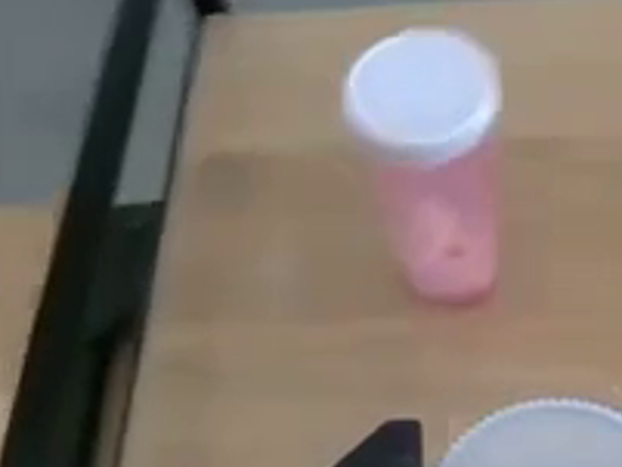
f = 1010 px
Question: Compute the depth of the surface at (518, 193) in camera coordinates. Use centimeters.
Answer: Approximately 23.8 centimeters.

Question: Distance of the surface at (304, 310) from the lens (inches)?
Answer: Depth: 9.2 inches.

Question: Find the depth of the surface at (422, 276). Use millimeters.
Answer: Approximately 220 millimeters.

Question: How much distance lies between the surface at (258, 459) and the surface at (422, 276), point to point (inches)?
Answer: It's about 2.1 inches.

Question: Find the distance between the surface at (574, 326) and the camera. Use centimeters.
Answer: The camera is 21.6 centimeters from the surface at (574, 326).

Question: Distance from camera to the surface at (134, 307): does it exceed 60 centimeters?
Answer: No

